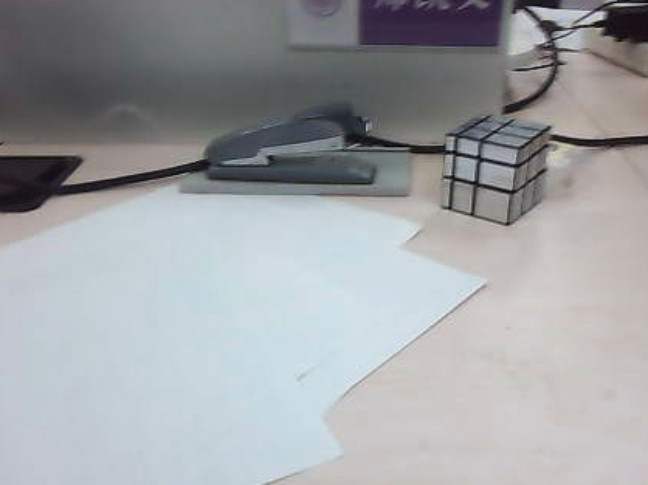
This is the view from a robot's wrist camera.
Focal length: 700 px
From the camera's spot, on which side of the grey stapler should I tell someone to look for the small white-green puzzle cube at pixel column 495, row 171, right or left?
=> right
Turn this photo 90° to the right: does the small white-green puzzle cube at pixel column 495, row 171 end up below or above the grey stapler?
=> below
